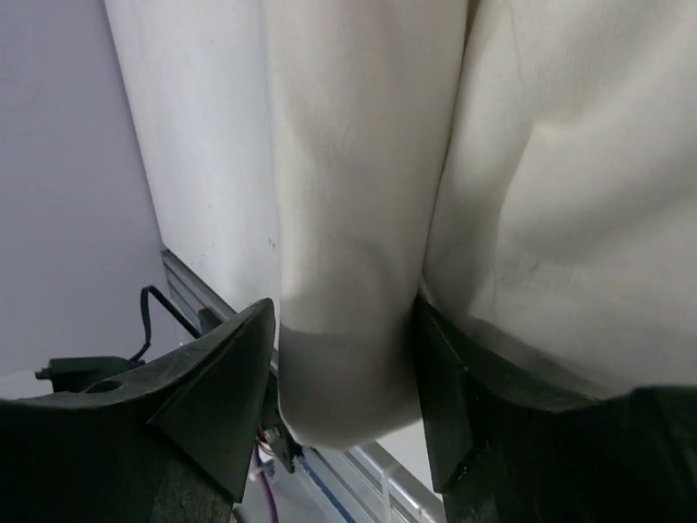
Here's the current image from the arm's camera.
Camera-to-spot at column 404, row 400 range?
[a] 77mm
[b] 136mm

b

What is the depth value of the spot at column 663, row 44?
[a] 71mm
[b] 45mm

a

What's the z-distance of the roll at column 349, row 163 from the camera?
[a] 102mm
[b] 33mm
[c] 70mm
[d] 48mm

a

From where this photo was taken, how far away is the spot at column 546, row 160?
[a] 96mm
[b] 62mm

a

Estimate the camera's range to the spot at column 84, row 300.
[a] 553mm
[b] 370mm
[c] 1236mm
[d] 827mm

a

